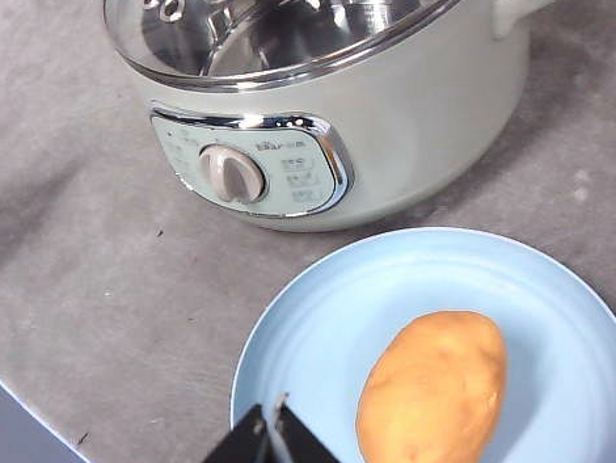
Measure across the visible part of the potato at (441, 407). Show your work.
Actual span ≈ 6.0 cm
Opposite edges: (364, 388), (496, 421)
Span in pixels = √((496 − 364)² + (421 − 388)²) = 136 px
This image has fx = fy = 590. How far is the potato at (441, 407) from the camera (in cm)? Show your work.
Depth = focal length × actual span / span in pixels = 590 × 6.0 / 136 = 26.0 cm
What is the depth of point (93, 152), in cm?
51.5
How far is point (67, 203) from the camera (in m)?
0.493
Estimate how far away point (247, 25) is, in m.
0.400
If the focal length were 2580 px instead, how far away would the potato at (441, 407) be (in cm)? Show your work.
Depth = focal length × actual span / span in pixels = 2580 × 6.0 / 136 = 113.8 cm
